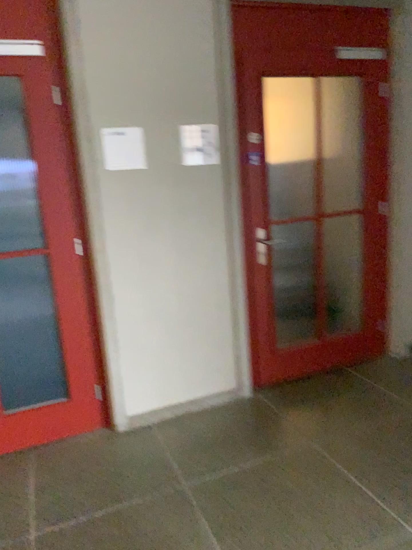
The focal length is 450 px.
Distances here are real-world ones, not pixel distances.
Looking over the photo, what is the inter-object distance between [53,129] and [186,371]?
160 cm

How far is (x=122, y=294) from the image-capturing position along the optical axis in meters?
2.59

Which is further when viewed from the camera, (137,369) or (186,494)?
(137,369)

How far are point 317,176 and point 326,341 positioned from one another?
124cm

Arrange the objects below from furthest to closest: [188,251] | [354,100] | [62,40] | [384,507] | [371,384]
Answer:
1. [354,100]
2. [371,384]
3. [188,251]
4. [62,40]
5. [384,507]

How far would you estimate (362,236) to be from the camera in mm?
3174

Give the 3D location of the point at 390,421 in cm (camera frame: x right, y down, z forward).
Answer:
(104, 85, 255)

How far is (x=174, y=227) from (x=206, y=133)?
0.57 metres

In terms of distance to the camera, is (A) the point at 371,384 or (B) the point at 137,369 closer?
(B) the point at 137,369

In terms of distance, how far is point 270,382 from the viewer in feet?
10.2

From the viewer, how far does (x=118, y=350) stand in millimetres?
2631

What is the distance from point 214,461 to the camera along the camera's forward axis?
2291 mm

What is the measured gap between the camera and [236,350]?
9.59 ft

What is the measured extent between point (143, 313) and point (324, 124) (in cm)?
201

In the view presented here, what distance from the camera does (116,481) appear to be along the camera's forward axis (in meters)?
2.20

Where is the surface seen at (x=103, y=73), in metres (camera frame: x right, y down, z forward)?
(-0.53, -1.01, 2.35)

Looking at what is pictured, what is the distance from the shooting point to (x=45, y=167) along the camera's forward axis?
2369mm

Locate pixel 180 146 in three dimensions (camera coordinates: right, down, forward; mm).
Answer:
(-140, -692, 2562)

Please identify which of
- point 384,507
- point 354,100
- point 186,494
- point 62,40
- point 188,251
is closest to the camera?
point 384,507

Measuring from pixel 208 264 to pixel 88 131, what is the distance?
101 cm

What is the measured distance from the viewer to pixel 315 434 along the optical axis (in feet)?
8.13

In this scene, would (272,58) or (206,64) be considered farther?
(272,58)

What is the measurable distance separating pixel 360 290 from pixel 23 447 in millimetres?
2401
